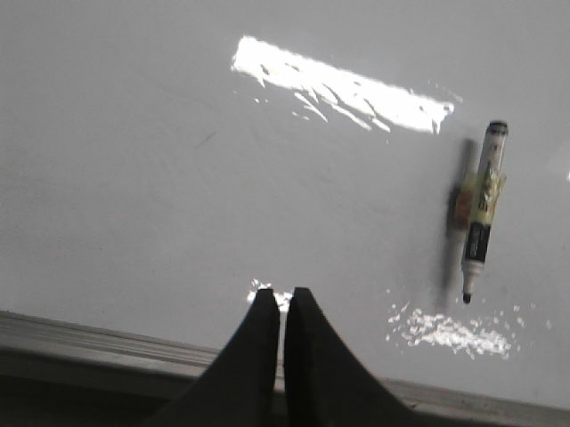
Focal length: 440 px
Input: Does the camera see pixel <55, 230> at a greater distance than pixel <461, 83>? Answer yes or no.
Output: no
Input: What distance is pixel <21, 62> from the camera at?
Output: 24.5 centimeters
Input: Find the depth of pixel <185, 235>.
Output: 26.0 centimeters
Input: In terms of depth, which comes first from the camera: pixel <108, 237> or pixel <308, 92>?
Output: pixel <108, 237>
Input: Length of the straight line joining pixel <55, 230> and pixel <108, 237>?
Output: 2.7 centimeters
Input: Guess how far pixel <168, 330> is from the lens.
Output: 25.2 centimeters
